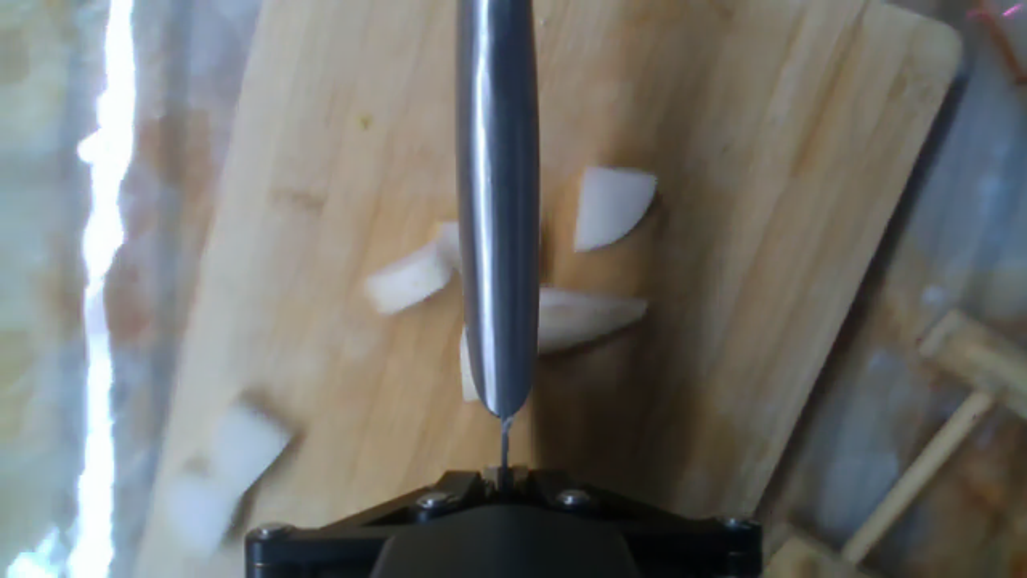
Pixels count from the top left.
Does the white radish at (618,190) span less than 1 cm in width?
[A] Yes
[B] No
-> [B]
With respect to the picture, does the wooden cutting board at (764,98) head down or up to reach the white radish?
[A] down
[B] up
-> [A]
